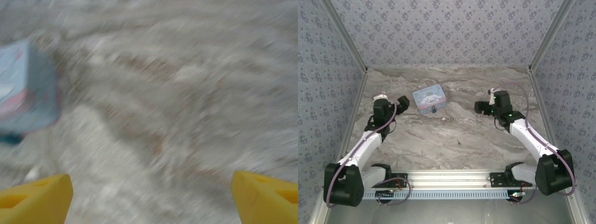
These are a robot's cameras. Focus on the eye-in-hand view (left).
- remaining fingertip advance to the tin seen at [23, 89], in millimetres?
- 170 mm more.
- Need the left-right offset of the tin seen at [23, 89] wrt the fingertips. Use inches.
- It comes to 6.9 in to the left.
